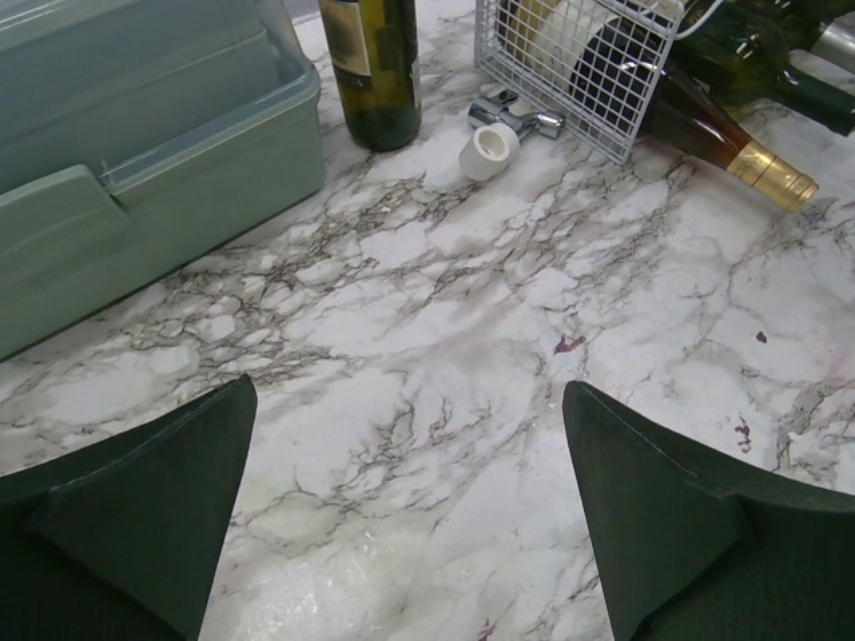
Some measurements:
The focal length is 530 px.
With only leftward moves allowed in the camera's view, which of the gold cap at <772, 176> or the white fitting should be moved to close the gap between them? The gold cap
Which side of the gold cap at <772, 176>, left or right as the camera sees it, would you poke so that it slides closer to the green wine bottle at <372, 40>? Right
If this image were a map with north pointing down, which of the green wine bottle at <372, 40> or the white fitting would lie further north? The white fitting
